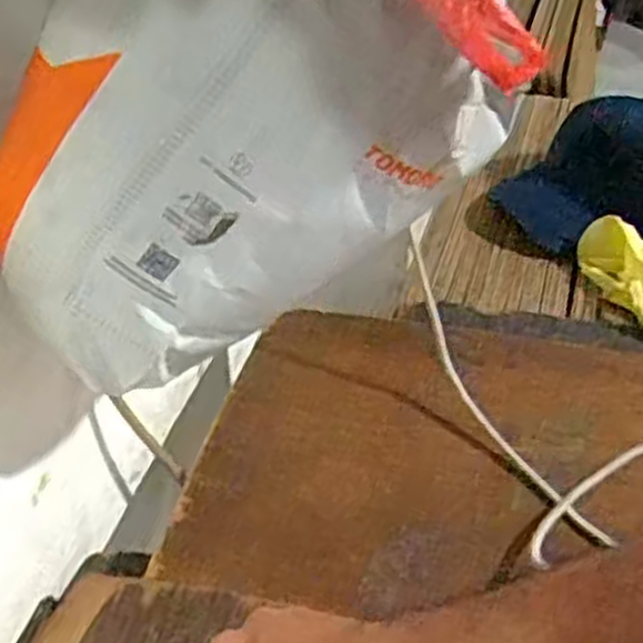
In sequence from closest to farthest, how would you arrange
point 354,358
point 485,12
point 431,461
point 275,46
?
point 485,12 → point 275,46 → point 431,461 → point 354,358

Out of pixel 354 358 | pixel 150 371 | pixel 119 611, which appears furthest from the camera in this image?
pixel 354 358

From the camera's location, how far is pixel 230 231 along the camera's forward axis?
460 mm

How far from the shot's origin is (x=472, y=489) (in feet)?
2.38

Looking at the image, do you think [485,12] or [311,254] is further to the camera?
[311,254]

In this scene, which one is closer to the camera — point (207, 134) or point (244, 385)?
point (207, 134)

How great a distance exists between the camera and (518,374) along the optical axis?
2.640ft

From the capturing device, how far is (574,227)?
974 millimetres

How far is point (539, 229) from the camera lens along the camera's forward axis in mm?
987

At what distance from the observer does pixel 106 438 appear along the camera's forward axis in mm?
766

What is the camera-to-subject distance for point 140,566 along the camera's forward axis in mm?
728

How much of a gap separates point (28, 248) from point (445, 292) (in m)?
0.50

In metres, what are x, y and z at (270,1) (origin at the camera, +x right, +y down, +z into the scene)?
(-0.023, -0.143, 0.394)

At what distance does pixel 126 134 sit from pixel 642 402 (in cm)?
53.5

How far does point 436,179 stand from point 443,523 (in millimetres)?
340

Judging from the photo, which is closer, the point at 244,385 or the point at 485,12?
the point at 485,12

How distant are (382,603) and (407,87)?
0.40 metres

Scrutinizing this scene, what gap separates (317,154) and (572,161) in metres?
0.63

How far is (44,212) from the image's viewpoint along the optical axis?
1.550ft

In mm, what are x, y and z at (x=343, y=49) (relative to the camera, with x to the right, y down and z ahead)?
(10, -124, 401)

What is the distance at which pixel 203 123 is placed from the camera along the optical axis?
1.423 ft

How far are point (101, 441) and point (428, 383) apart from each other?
0.29 metres

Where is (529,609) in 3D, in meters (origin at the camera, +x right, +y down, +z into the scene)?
(0.090, 0.125, 0.389)
